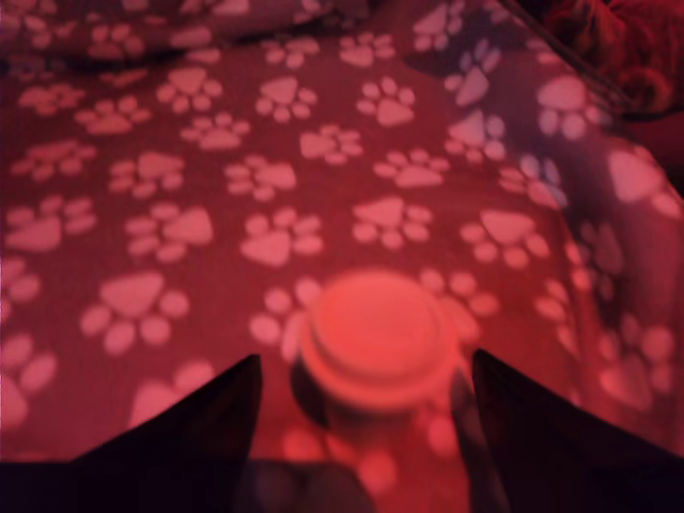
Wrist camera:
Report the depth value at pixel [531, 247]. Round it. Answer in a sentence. I'd estimate 19 cm.
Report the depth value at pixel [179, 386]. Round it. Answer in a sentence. I'd estimate 14 cm.
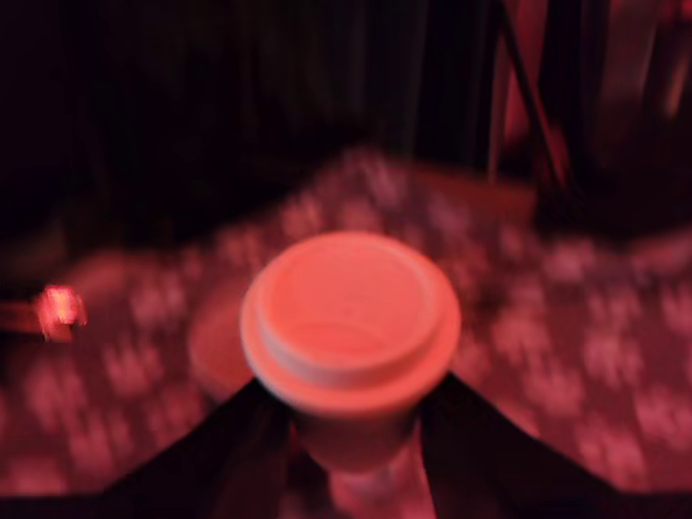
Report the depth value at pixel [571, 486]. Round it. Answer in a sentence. I'd estimate 8 cm.
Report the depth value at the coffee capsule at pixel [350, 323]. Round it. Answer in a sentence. I'd estimate 10 cm.
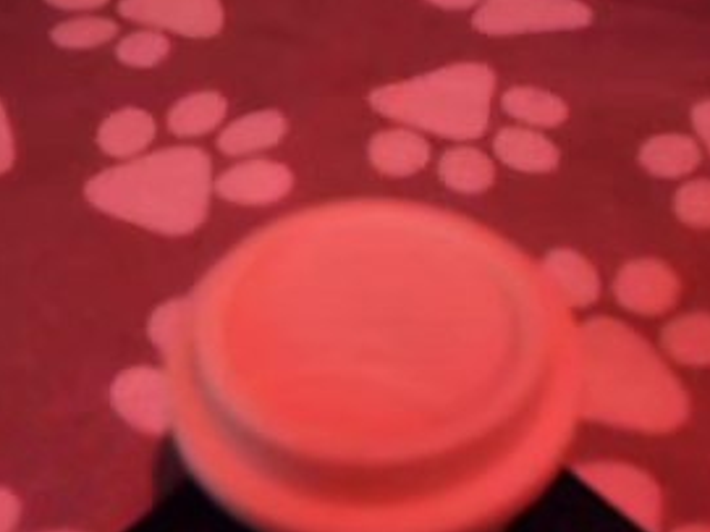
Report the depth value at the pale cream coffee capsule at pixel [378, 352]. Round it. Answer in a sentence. I'd estimate 10 cm.
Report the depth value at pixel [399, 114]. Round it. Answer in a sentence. I'd estimate 19 cm.
